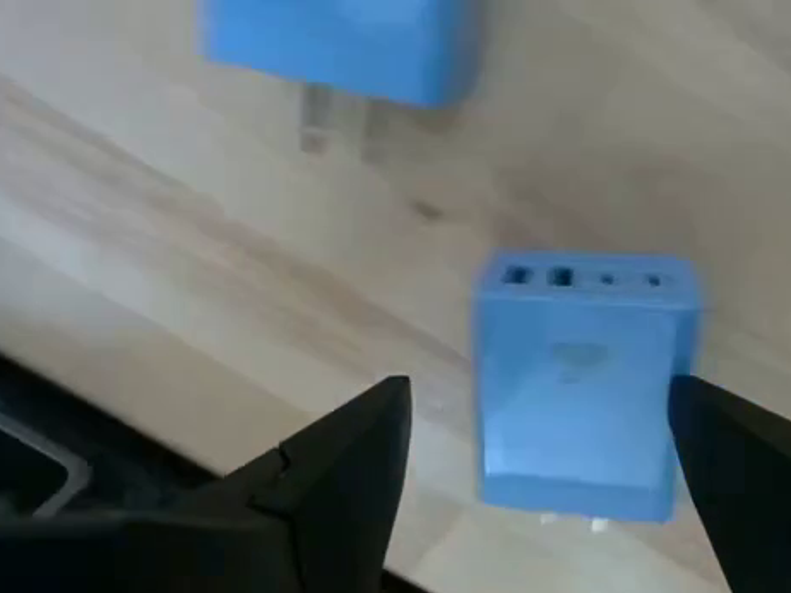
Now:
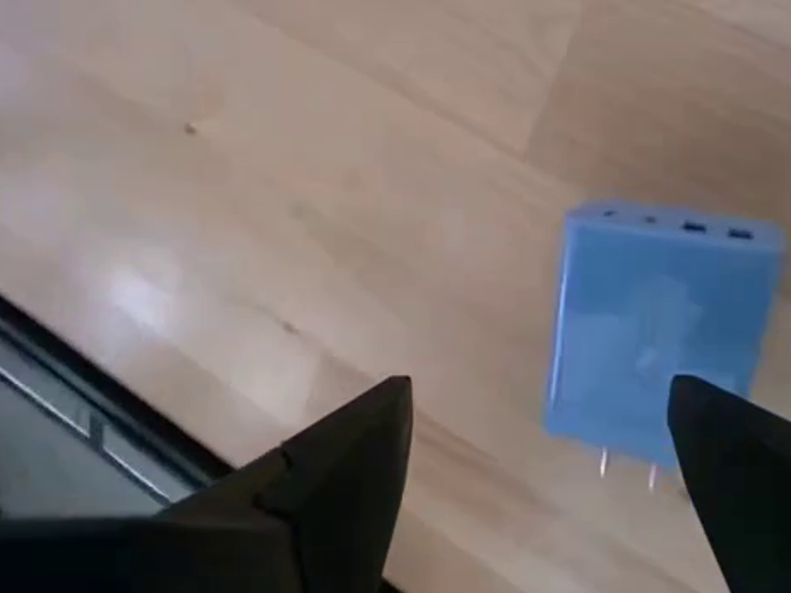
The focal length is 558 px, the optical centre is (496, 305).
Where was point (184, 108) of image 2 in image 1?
out of view
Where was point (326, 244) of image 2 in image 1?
out of view
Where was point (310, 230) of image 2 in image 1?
out of view
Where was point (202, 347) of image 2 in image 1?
out of view
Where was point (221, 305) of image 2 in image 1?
out of view
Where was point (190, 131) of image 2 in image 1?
out of view
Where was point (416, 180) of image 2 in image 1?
out of view
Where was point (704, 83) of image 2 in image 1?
out of view
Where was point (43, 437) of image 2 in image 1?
out of view
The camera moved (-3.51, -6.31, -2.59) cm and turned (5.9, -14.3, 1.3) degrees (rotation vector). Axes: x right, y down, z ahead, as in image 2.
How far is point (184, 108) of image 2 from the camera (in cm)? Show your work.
In image 1: out of view, so can't triangulate
Depth by eye ≈ 18.4 cm
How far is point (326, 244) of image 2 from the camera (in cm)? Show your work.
In image 1: out of view, so can't triangulate
Depth by eye ≈ 17.9 cm
